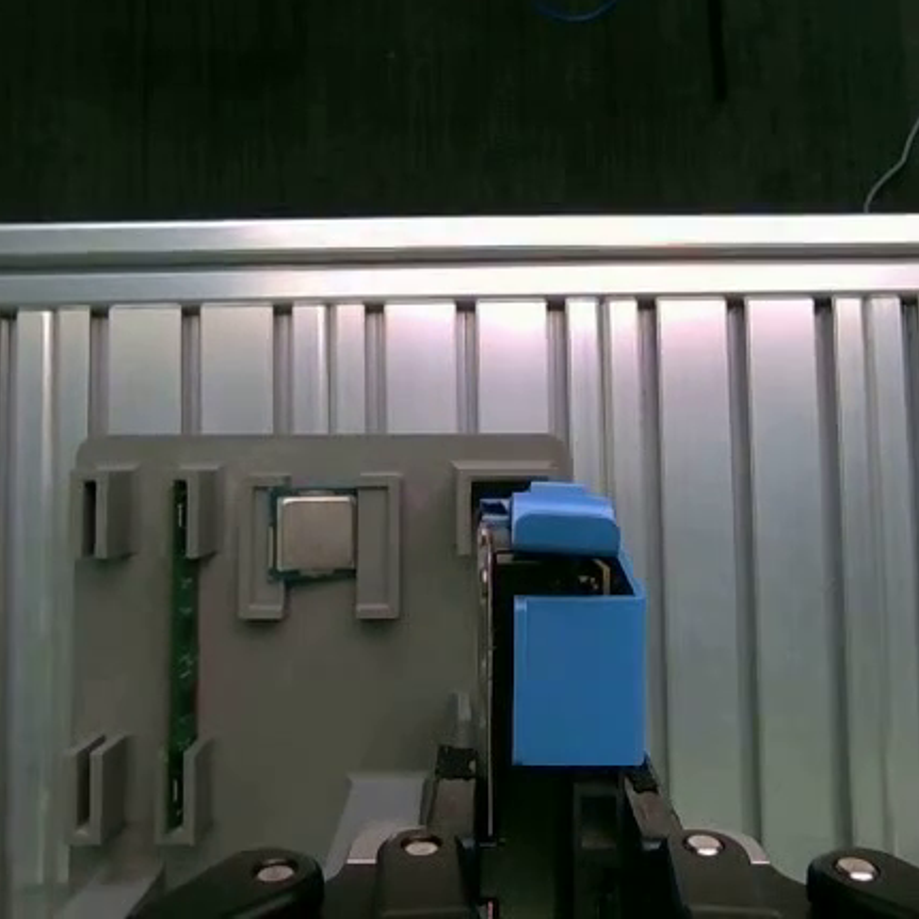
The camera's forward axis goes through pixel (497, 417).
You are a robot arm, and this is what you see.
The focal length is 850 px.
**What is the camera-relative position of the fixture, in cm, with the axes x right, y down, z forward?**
(-3.1, 13.0, 34.8)

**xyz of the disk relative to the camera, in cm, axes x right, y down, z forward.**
(1.2, 3.4, 12.5)

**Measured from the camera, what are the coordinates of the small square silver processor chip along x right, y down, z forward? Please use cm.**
(-7.3, 4.7, 34.1)

